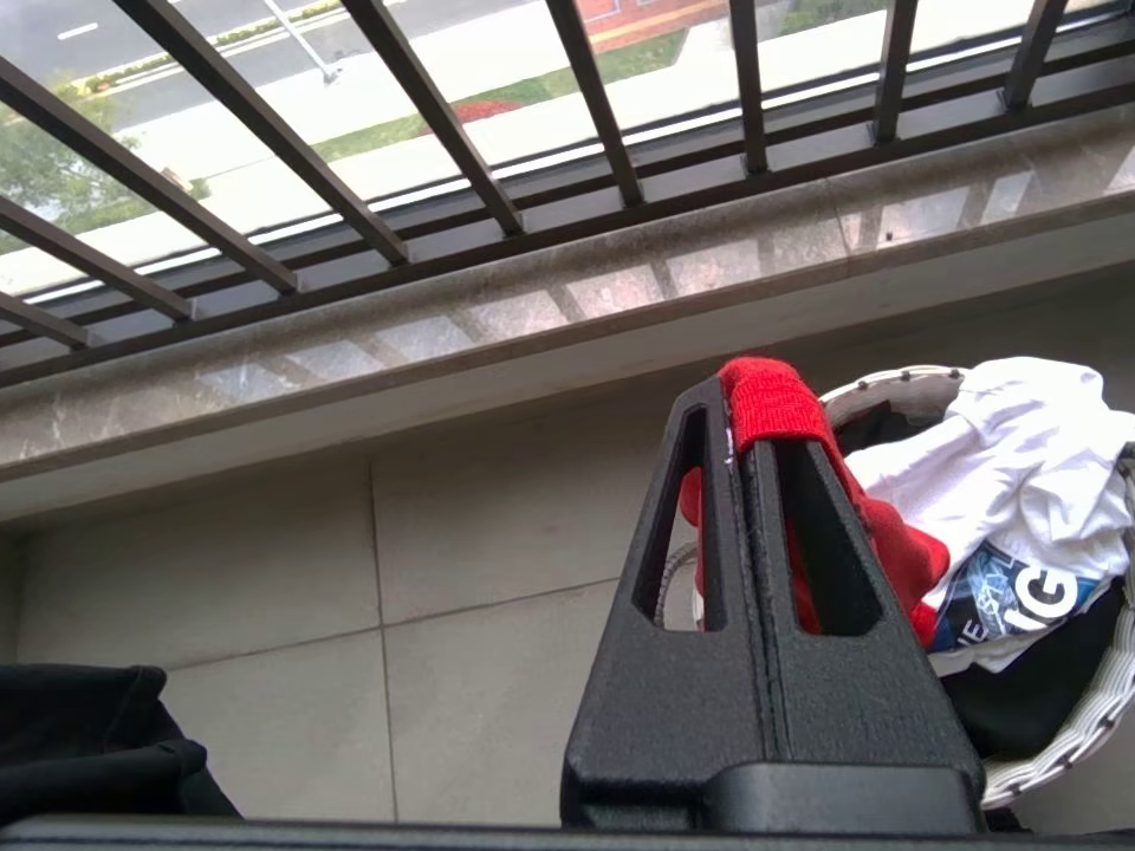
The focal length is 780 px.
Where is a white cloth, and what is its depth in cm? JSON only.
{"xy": [1001, 482], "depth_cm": 69.0}
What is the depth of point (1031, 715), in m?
0.660
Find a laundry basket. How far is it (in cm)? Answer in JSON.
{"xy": [928, 391], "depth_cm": 77.7}
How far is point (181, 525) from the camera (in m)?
1.164
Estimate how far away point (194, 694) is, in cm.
112.0
